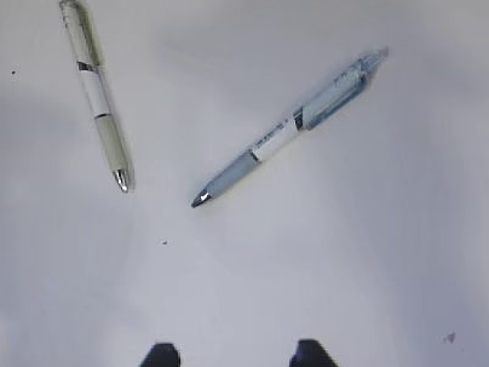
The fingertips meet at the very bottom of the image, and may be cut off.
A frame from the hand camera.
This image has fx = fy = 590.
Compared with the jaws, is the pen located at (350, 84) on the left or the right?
right
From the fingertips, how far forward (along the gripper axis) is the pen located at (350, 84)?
0.250m
